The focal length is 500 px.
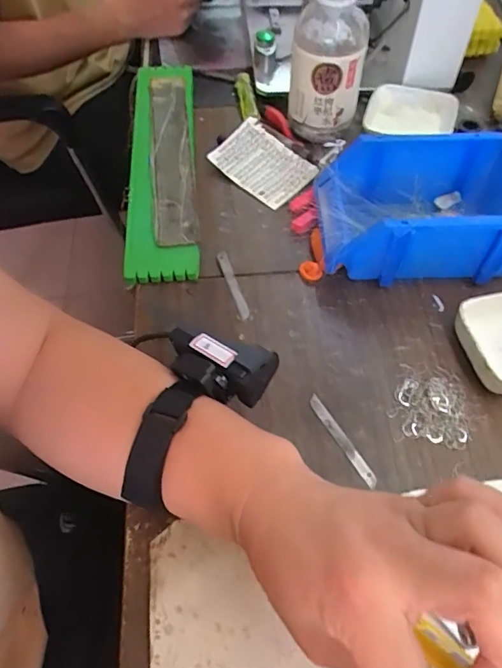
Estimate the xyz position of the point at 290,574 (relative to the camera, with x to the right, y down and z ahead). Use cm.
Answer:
(1.8, 11.1, 22.9)

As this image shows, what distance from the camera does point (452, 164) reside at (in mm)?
487

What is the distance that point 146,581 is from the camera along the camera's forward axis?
1.072 ft

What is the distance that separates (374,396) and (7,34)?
2.291 feet

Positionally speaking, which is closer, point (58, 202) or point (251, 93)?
point (251, 93)

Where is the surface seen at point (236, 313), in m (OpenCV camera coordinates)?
(-0.013, -0.018, 0.445)

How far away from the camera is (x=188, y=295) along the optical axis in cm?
45.5

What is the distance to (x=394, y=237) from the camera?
0.407 metres

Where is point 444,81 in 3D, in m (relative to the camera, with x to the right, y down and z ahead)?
(0.295, -0.386, 0.757)

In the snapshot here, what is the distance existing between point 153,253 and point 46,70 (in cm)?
49.5

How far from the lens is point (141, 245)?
0.463m

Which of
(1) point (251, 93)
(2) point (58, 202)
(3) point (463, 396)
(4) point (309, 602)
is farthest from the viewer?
(2) point (58, 202)

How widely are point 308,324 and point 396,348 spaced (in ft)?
0.257

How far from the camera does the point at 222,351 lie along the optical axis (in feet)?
1.126

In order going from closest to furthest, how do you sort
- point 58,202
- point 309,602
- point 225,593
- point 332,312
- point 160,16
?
point 309,602
point 225,593
point 332,312
point 160,16
point 58,202

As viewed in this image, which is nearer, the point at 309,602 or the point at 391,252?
the point at 309,602

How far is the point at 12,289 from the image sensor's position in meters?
0.342

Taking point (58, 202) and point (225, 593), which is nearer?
point (225, 593)

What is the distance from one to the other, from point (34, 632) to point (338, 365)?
1.014ft

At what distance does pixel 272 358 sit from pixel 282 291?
5.34 inches

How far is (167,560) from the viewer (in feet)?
1.091

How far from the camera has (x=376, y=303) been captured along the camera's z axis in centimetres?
45.5

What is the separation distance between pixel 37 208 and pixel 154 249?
80.8 cm
